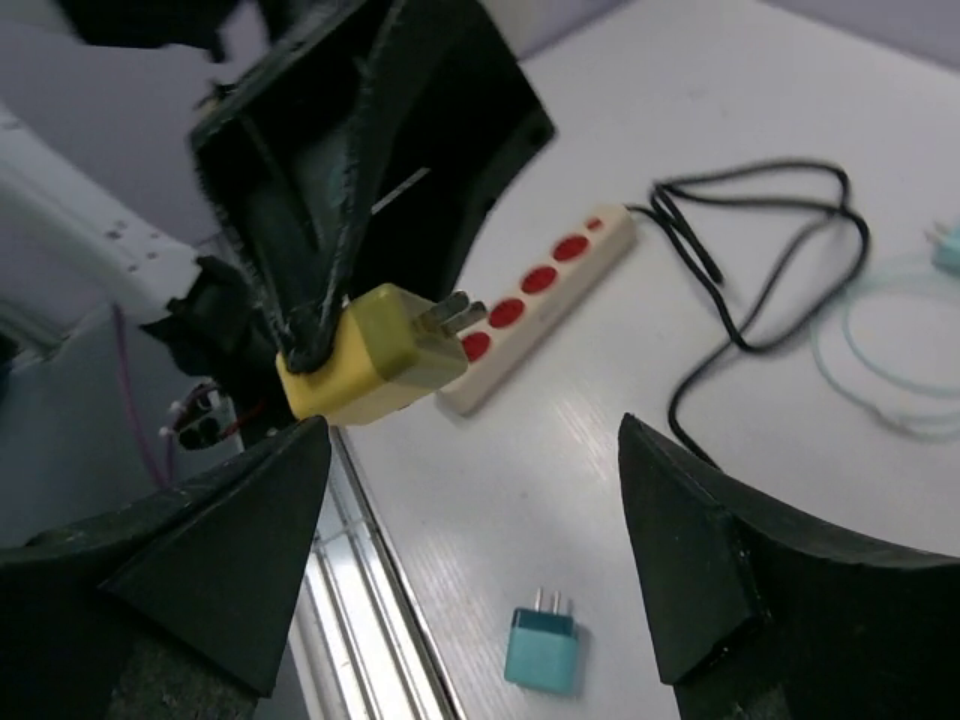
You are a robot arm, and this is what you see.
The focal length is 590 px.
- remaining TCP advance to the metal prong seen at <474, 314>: 47 millimeters
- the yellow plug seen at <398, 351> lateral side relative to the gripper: left
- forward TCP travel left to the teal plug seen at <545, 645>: 17 millimeters
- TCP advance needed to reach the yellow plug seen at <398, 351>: 22 millimeters
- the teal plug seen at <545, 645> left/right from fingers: right by 39 millimeters
